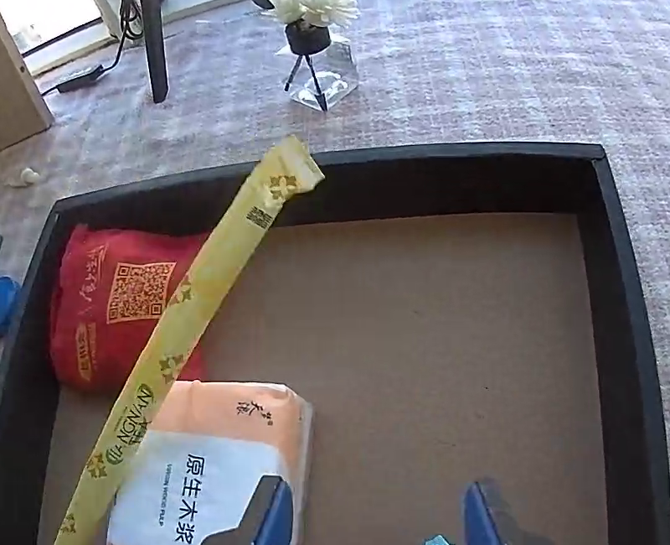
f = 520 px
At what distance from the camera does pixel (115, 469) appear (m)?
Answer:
About 0.202 m.
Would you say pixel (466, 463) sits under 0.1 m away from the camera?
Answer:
No.
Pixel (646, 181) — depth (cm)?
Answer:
About 28.8 cm.
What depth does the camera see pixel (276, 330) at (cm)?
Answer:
About 28.2 cm.
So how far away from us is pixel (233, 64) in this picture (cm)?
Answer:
About 43.7 cm.
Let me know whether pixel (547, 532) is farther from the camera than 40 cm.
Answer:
No.
